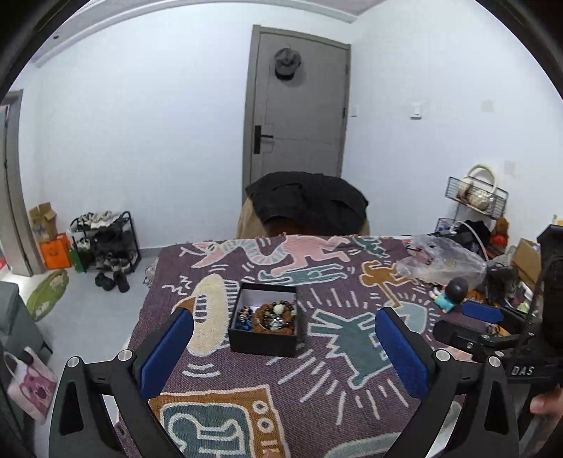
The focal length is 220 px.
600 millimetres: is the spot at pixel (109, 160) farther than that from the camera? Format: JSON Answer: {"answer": true}
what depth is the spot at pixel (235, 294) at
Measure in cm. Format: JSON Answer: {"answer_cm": 43.5}
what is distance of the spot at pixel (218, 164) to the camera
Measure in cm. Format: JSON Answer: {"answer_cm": 165.5}
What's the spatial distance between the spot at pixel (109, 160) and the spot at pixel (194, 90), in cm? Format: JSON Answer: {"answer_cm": 90.9}
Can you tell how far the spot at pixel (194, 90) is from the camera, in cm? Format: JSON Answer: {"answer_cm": 135.2}
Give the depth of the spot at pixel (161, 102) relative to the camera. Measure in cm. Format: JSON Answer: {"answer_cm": 131.0}
